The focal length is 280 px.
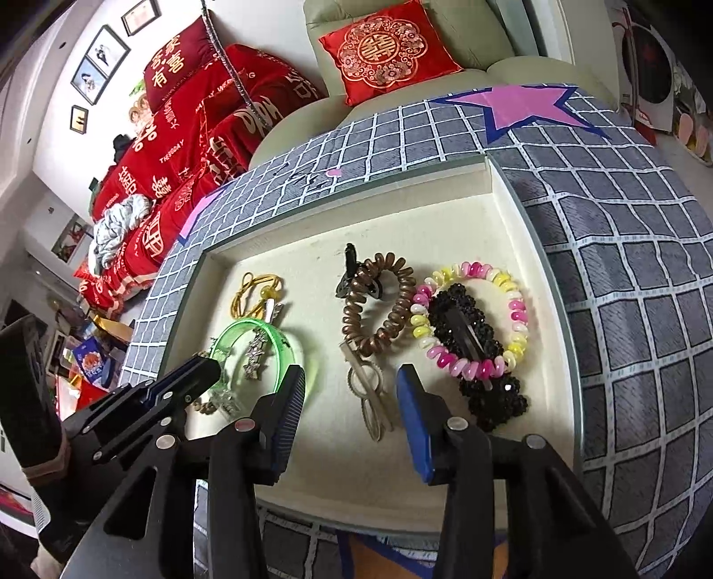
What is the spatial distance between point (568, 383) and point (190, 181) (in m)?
1.453

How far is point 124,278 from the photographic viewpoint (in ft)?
4.784

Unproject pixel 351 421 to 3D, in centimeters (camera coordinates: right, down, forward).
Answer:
(0.1, 6.4, 14.1)

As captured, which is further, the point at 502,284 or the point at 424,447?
the point at 502,284

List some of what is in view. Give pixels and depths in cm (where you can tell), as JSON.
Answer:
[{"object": "green bangle", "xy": [283, 358]}, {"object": "yellow cord bracelet", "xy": [254, 290]}, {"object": "pink-yellow coil tie", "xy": [471, 360]}, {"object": "silver star clip", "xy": [254, 356], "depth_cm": 18.9}, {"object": "black beaded clip", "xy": [464, 324], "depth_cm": 12.9}, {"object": "cream tray", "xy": [494, 214], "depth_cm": 16.5}]

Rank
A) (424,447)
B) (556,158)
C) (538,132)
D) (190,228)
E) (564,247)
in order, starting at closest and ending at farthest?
(424,447) → (564,247) → (556,158) → (538,132) → (190,228)

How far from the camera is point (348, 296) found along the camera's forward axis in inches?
6.33

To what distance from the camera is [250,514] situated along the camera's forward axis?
45 mm

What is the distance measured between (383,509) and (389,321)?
101mm

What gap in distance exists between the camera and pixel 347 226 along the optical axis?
0.222 m

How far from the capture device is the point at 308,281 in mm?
209

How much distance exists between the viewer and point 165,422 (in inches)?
4.07

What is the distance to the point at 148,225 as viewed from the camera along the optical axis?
1.233 meters

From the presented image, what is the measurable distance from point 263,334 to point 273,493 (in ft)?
0.369

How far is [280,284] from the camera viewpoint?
0.732 ft

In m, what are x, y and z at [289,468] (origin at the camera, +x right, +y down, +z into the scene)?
(-0.036, 0.099, 0.141)

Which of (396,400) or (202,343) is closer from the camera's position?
(396,400)

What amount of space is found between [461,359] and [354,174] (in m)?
0.226
